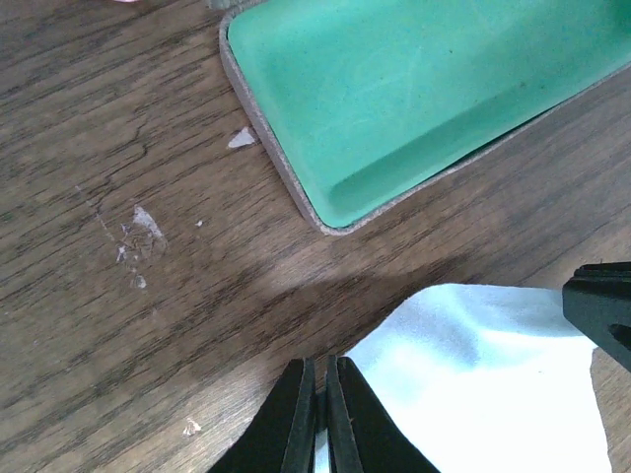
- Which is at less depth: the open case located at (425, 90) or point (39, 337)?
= point (39, 337)
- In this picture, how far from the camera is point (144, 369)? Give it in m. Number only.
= 0.113
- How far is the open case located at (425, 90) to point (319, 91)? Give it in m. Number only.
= 0.037
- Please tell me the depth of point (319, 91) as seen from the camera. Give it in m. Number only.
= 0.120
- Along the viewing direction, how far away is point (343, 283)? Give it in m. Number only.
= 0.128
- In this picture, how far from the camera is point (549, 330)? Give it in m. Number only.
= 0.120
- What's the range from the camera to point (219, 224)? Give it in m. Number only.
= 0.116
